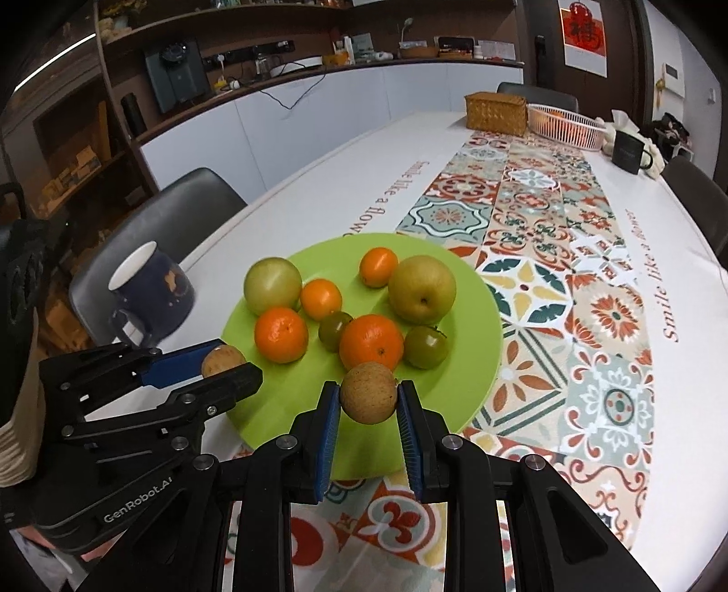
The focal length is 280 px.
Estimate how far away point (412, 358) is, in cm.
17.6
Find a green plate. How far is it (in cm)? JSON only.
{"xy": [453, 389], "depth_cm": 16.0}
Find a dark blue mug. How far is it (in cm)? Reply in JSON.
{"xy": [155, 294], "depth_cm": 22.8}
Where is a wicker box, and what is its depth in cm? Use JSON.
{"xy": [491, 112], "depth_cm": 52.1}
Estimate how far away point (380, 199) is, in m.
0.364
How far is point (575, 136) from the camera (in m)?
0.459
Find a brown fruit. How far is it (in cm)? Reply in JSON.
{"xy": [367, 395], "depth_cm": 10.8}
